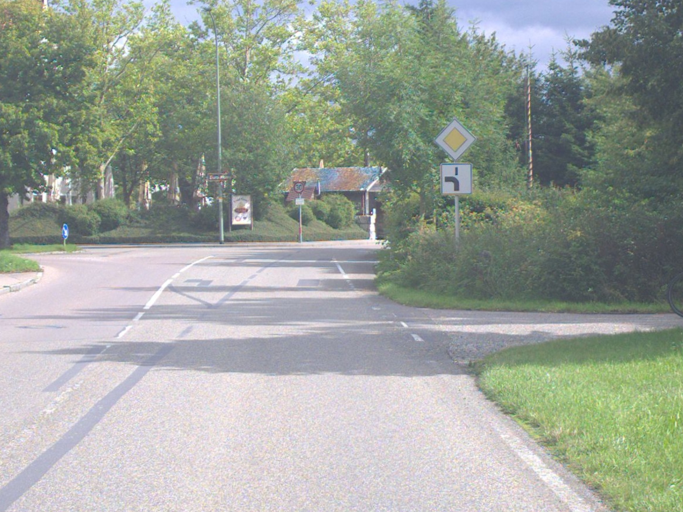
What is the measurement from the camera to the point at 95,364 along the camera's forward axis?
2188 cm

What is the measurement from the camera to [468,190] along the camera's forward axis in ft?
127

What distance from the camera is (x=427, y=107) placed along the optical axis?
43.5m

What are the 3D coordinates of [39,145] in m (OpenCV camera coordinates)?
(-11.68, -4.25, 77.73)

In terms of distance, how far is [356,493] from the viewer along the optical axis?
38.0 ft

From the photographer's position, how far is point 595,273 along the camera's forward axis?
1367 inches

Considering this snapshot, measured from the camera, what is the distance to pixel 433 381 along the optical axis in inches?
763

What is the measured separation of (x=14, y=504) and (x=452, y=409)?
620 centimetres

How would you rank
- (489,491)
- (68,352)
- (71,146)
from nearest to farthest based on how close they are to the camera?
(489,491) < (68,352) < (71,146)

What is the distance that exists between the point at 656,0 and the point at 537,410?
9391 millimetres

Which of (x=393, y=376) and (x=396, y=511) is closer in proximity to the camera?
(x=396, y=511)

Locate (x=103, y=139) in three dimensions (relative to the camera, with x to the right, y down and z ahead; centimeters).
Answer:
(-942, -458, 7943)

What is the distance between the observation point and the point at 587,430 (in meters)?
14.0

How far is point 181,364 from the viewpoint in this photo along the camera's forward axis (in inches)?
855

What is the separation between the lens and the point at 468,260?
3930cm

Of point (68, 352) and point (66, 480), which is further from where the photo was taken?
point (68, 352)

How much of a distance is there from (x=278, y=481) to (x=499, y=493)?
55.3 inches

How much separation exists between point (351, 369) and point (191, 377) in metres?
1.96

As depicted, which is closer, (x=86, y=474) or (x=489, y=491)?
(x=489, y=491)

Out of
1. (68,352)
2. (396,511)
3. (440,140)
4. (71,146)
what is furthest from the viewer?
(71,146)

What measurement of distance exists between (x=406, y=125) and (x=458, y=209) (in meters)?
3.21

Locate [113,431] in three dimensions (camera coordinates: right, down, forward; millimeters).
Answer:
(-1711, 1308, 15055)

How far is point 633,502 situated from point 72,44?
69729 millimetres
